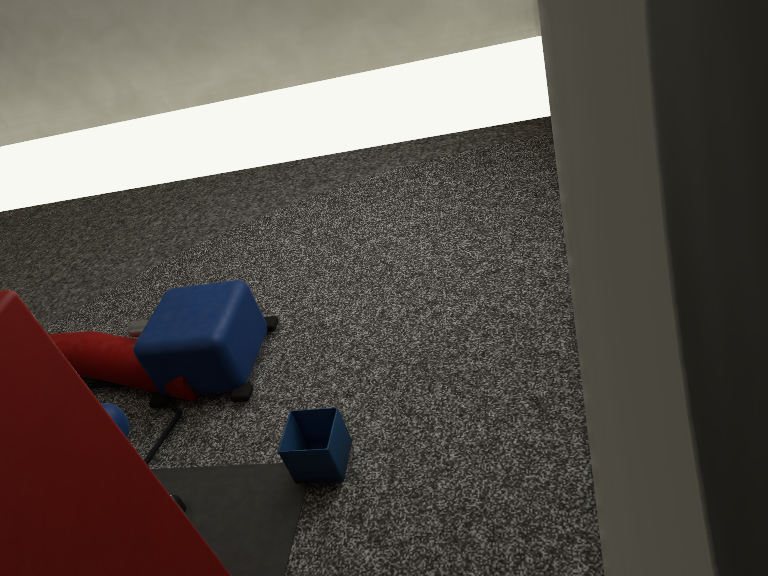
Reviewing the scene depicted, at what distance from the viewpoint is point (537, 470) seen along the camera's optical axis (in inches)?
103.13

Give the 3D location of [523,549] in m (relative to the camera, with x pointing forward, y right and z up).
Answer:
(2.387, 0.491, -0.920)

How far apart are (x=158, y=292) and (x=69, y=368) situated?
9.081ft

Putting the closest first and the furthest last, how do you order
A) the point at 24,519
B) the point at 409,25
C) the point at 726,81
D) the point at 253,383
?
the point at 726,81 < the point at 24,519 < the point at 253,383 < the point at 409,25

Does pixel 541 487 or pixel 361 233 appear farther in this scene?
pixel 361 233

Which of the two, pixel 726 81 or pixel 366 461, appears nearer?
pixel 726 81

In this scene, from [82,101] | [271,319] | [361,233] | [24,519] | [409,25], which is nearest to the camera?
[24,519]

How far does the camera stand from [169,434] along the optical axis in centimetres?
330.0

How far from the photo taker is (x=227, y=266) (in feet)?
14.341

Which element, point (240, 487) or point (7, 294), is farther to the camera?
point (240, 487)

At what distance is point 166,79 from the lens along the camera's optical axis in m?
6.807

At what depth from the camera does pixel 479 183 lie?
436.7 centimetres

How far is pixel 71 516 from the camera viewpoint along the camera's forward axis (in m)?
1.614

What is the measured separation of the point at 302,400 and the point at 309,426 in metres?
0.316

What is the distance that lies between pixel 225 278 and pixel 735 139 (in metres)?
3.840

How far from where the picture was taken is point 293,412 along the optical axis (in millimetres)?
2897

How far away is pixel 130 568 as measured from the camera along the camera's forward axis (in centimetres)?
179.5

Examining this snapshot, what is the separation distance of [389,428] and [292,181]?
262.8 centimetres

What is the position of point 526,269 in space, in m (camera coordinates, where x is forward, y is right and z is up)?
(3.576, 0.751, 0.097)

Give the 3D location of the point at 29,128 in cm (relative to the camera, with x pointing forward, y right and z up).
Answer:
(740.1, -386.7, 174.0)

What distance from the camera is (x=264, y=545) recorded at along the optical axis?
2666 millimetres

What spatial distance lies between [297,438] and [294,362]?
0.617m

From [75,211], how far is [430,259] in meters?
3.406
